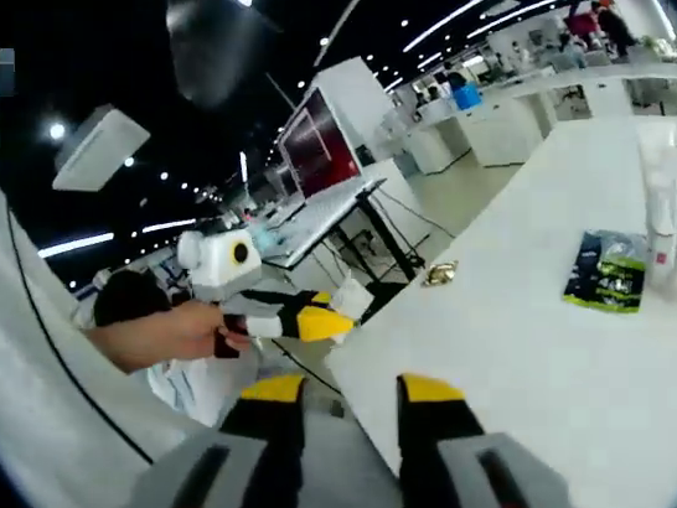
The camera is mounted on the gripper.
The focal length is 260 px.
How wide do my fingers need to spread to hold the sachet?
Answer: 3.0 cm
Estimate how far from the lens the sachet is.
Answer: 21.9 cm
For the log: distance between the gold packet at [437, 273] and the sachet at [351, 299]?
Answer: 29.2 cm
